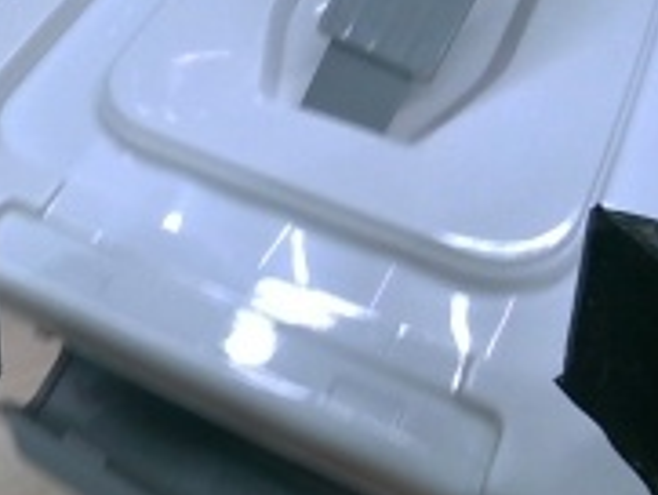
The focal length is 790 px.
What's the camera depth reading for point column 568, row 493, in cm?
12.0
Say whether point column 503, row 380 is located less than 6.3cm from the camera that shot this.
No.
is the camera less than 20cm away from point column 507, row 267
Yes.
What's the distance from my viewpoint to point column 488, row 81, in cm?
16.9
